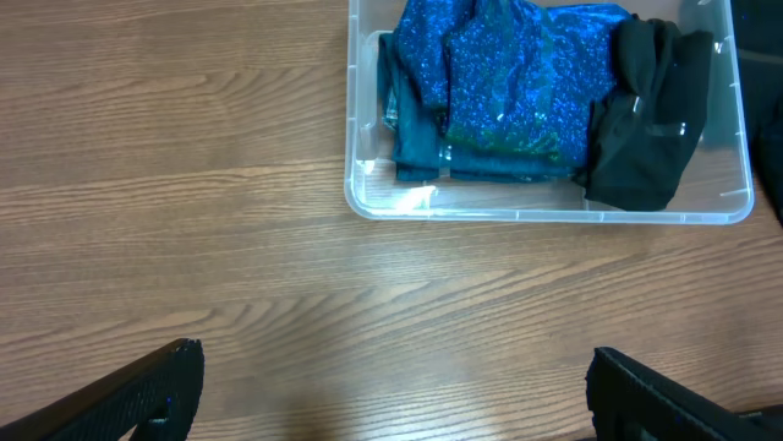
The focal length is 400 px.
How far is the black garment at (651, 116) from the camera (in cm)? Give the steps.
True span ~ 10.8 cm
Opposite edges: (598, 102), (702, 130)
Apparent span = sqrt((702 - 598)**2 + (130 - 102)**2) = 108 px
Distance from the camera = focal length * true span / apparent span = 400 * 10.8 / 108 = 40.0 cm
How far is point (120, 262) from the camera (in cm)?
45.2
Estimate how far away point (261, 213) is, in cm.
47.1
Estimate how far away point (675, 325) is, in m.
0.495
